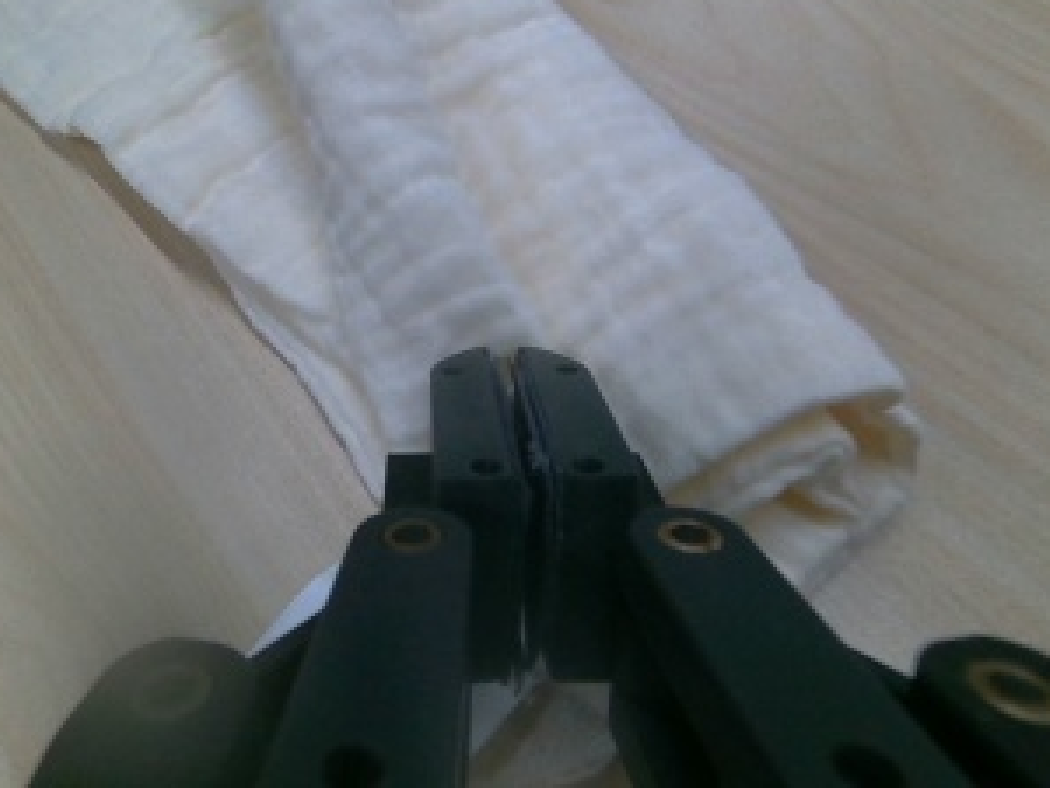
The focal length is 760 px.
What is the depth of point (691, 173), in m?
0.106
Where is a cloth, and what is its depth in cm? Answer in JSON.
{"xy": [372, 250], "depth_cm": 11.6}
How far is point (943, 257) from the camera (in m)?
0.121
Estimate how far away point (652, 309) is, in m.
0.098
